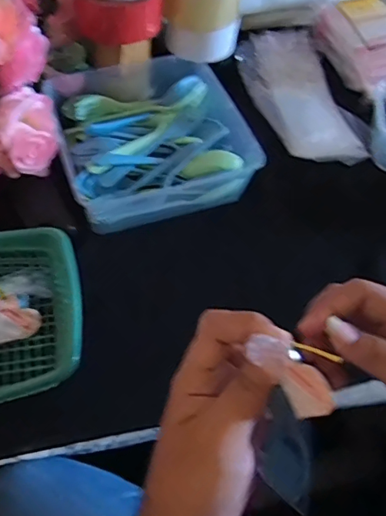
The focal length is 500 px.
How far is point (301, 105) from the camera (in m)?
0.632
